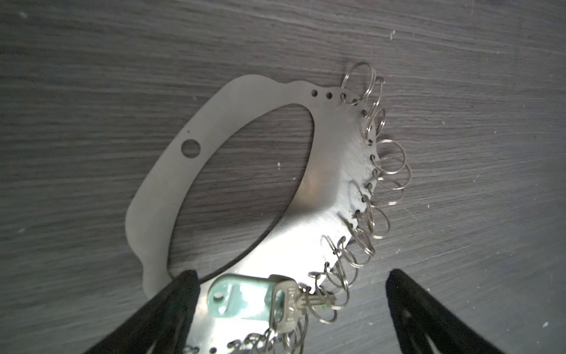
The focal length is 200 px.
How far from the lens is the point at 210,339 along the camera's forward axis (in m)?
0.118

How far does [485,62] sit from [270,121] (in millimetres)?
193

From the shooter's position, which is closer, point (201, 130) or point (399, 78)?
point (201, 130)

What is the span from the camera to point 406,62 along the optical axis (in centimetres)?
14.2

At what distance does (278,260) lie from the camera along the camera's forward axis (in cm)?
12.6

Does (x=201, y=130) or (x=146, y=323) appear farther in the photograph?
(x=201, y=130)

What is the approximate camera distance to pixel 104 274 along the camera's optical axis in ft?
0.321

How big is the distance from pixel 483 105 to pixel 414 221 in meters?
0.115

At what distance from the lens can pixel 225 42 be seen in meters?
0.104

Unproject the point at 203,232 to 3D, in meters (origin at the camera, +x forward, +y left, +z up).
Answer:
(0.110, 0.049, -0.033)

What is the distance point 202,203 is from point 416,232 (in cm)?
16.3

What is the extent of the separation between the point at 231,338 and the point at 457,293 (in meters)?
0.205

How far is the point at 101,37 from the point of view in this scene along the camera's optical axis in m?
0.088

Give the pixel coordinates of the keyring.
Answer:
[330,171]

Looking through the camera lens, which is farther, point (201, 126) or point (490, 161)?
point (490, 161)

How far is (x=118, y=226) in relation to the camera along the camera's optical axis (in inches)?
3.84

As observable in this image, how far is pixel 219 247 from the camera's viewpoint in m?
0.114

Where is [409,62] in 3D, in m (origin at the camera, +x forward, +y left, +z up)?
(0.142, -0.086, 0.072)
